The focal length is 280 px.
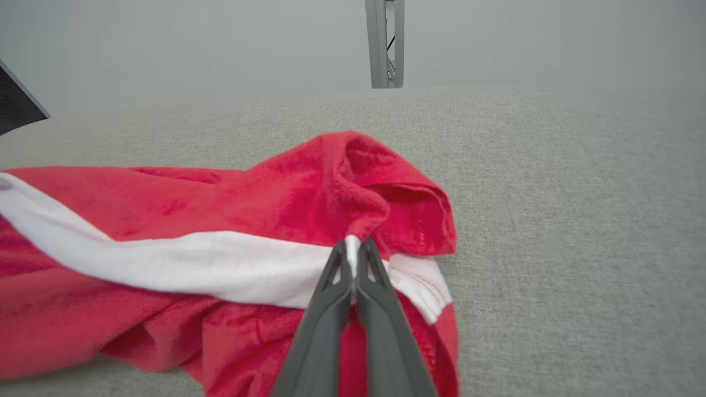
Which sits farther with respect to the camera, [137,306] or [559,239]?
[559,239]

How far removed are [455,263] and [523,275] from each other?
0.104 ft

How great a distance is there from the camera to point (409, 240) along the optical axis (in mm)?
119

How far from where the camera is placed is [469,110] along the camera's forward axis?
0.261 m

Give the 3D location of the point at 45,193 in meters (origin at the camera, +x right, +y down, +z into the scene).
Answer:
(-0.145, -0.003, 0.124)

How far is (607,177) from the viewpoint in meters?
0.176

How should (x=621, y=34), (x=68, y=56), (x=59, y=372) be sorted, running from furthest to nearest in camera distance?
(x=68, y=56) > (x=621, y=34) > (x=59, y=372)

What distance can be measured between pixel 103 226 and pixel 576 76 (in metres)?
0.715

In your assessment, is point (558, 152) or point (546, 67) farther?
point (546, 67)

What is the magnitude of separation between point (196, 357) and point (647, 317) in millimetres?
195

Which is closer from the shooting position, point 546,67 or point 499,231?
point 499,231

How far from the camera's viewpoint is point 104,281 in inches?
4.00

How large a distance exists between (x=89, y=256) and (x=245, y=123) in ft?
0.682

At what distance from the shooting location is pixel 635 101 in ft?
0.823

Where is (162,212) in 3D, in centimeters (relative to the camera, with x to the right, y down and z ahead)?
(-8.8, 0.7, 12.6)

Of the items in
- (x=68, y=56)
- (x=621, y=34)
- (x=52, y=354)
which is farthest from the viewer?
(x=68, y=56)

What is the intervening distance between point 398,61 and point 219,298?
59.2 centimetres

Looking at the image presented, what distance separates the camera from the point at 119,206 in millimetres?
126

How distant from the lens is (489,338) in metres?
0.112

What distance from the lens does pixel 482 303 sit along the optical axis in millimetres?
123

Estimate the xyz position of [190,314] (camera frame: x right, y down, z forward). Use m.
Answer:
(-0.060, 0.042, 0.097)

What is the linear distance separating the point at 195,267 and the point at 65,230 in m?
0.064

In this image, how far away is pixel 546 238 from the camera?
0.476 ft
